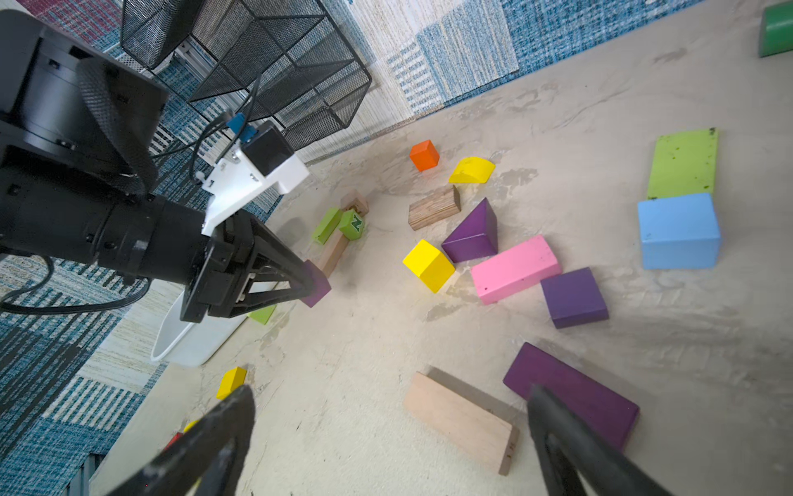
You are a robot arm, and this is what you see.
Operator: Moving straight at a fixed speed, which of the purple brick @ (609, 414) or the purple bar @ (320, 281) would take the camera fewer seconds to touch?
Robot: The purple brick
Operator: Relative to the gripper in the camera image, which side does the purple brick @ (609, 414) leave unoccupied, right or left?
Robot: Left
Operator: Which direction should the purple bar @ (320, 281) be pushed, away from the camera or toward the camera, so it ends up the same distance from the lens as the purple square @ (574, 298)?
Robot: Toward the camera
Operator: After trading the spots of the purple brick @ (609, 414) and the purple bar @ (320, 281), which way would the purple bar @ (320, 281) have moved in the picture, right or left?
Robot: Right
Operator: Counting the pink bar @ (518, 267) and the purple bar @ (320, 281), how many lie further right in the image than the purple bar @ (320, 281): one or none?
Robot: One
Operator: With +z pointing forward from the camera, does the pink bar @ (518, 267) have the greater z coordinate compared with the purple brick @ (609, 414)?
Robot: Yes
